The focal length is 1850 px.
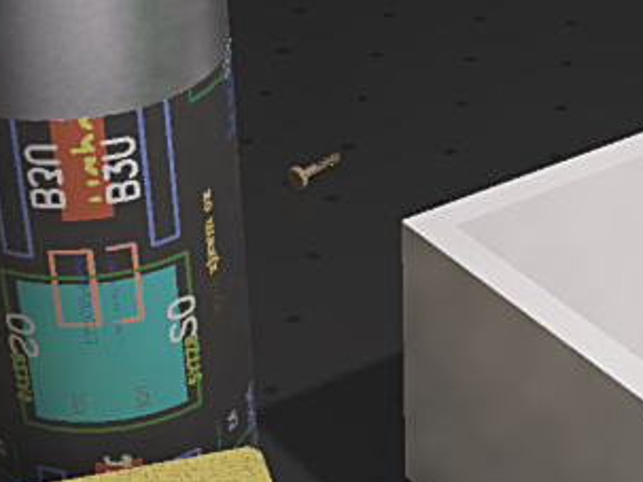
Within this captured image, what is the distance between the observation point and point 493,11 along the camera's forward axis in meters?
0.697

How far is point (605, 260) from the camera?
1.498 feet

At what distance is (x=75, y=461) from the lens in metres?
0.425

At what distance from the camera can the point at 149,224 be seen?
1.301 ft

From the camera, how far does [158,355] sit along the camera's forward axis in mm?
414

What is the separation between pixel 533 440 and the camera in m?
0.405

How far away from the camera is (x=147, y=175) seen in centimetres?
39.1

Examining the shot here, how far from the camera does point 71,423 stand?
0.419 meters

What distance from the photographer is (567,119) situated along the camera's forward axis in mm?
622
